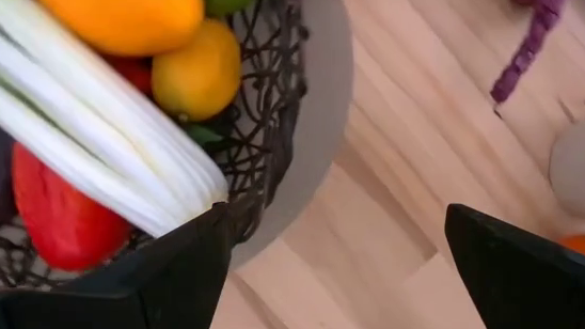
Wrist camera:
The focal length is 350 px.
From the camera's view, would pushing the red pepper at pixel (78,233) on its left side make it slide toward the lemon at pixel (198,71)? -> yes
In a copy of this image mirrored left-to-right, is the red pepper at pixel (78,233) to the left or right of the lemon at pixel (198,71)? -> right
